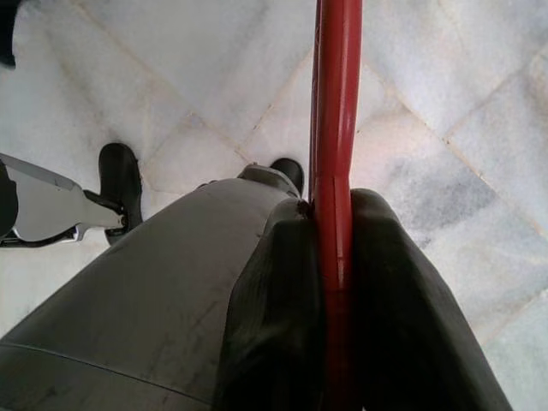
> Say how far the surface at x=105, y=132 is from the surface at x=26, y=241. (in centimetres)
30.0 centimeters
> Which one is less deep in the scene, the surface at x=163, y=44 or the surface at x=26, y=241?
the surface at x=26, y=241
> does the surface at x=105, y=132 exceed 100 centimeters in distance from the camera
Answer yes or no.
no
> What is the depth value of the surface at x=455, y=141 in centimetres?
58.8 centimeters
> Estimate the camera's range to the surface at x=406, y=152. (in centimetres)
59.2 centimeters
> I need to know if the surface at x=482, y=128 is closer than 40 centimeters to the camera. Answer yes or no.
no
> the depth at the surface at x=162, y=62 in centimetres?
58.3 centimeters
